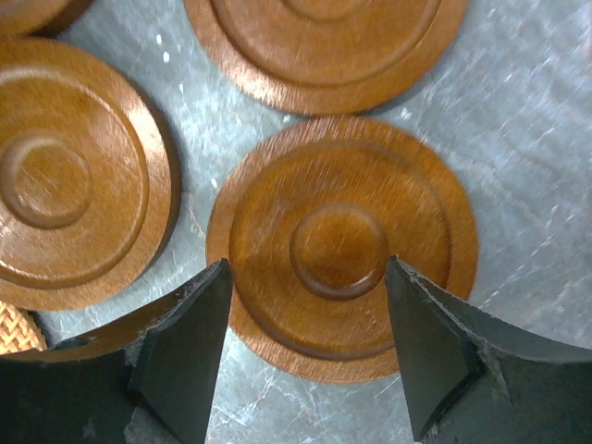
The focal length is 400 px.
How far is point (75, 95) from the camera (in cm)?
15.7
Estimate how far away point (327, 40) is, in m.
0.15
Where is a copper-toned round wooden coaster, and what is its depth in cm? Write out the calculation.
Location: (51, 194)
Edge pixels: (51, 41), (51, 309)
Apparent size = 309 - 41 = 268 px
Real size ≈ 10.8 cm
Depth = focal length × real size / apparent size = 400 × 10.8 / 268 = 16.1 cm
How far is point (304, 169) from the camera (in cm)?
16.0
